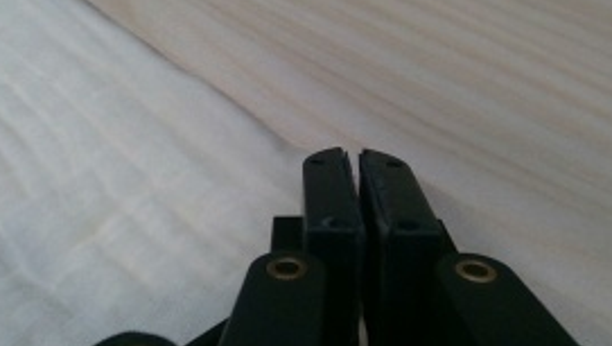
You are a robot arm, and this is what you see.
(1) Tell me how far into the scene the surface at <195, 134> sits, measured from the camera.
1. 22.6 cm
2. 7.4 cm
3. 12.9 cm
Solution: 3
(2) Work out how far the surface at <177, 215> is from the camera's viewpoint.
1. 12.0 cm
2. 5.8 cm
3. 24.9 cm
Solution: 1
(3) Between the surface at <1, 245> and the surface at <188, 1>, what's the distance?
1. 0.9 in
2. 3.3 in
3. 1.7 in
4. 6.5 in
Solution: 2
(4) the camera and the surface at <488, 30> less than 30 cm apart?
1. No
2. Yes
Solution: 2
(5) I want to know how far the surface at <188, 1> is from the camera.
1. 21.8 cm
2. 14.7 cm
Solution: 2
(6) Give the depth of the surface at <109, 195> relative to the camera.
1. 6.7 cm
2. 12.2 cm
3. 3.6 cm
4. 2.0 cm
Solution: 2
